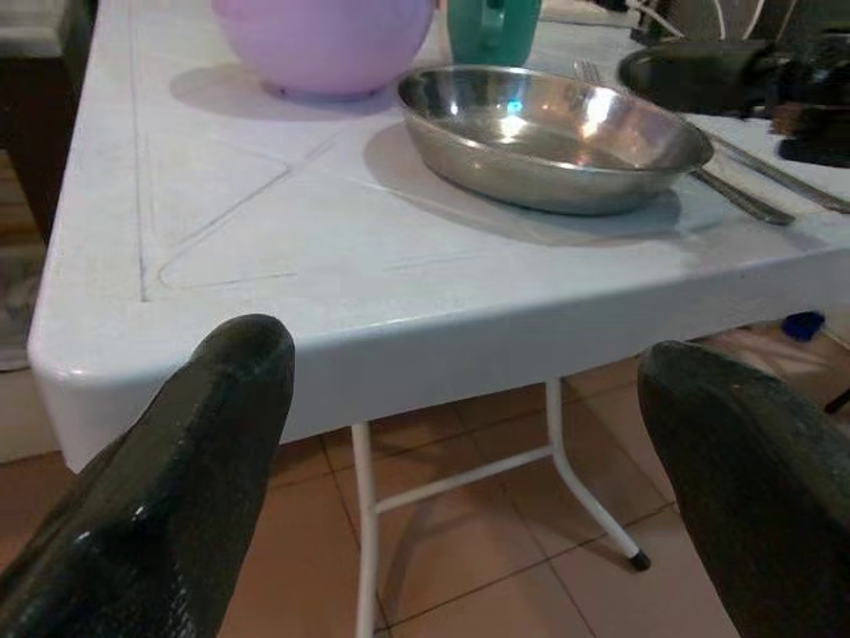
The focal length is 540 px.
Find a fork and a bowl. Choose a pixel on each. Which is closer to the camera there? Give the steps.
Fork: pixel (748, 202), depth: about 26.9 cm
Bowl: pixel (550, 142), depth: about 30.1 cm
Depths: 26.9 < 30.1
Closer to the camera: fork
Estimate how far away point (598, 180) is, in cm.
22.6
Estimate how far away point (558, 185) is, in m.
0.230
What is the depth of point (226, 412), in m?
0.069
